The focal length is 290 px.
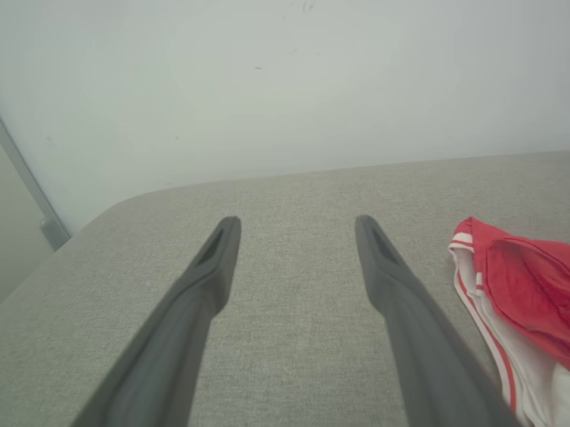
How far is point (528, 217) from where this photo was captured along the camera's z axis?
28.2 cm

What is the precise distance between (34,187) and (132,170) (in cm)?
27.7

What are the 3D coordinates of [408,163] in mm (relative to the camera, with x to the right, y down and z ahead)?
(203, -82, 459)

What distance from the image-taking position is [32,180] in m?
0.763

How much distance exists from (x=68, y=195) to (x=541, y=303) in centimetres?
96.6

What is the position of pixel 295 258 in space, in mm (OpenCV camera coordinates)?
(12, 46, 294)

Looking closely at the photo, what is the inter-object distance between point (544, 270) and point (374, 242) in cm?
17.9

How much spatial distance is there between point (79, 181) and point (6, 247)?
215 millimetres

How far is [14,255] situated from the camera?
720mm

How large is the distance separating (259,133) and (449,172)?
395mm

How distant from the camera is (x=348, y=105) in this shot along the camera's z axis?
23.00 inches

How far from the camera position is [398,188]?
0.384 m

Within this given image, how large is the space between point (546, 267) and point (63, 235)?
1028 millimetres

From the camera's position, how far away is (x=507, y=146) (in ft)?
1.931

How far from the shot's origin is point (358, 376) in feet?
0.634

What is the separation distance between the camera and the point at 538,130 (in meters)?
0.564

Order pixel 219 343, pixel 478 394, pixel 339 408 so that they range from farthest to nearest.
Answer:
1. pixel 219 343
2. pixel 339 408
3. pixel 478 394

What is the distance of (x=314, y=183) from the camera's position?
1.465ft

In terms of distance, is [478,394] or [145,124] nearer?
[478,394]

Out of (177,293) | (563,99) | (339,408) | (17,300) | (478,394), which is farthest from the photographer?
(563,99)

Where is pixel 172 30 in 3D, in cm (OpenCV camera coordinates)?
(-21.5, -35.2, 55.3)

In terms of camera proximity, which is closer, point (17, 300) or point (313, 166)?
point (17, 300)

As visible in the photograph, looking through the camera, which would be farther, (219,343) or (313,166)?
(313,166)
